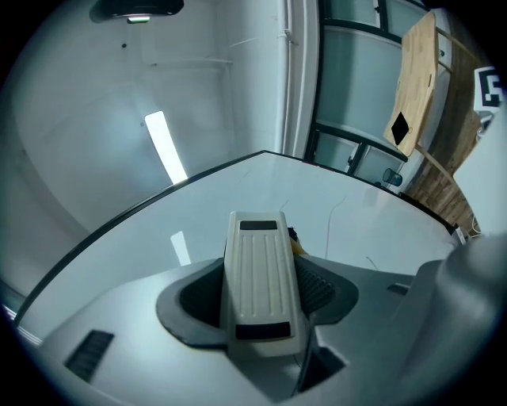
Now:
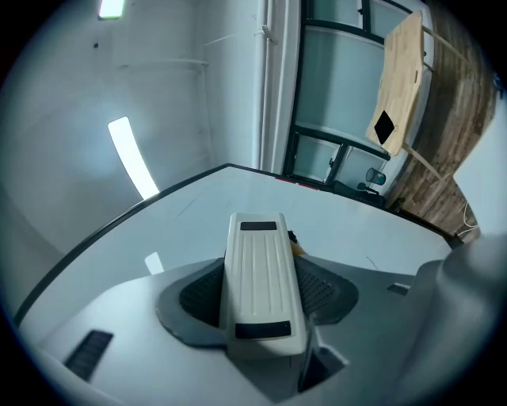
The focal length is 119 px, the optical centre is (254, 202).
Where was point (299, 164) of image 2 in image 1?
[319, 160]
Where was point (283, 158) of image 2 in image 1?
[303, 155]
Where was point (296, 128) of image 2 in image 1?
[317, 125]
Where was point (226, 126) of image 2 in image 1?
[250, 122]
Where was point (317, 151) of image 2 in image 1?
[336, 148]
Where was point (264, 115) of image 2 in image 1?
[287, 113]
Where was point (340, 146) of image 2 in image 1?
[359, 145]
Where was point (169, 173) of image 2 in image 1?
[196, 162]
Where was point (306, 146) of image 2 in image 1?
[325, 143]
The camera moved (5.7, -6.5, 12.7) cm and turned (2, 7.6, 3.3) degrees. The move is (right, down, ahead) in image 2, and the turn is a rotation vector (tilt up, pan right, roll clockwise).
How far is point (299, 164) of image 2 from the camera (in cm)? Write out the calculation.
In image 1: (319, 160)
Lens distortion: too large to triangulate
Depth ≈ 210.4 cm
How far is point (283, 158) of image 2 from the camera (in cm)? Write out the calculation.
In image 1: (303, 155)
Lens distortion: small
Without the rotation = (303, 155) rotated by (-2, -7.6, -3.3) degrees = (282, 159)
Shift in x = 282 - 283 = -1 px, too small to triangulate
Depth ≈ 203.1 cm
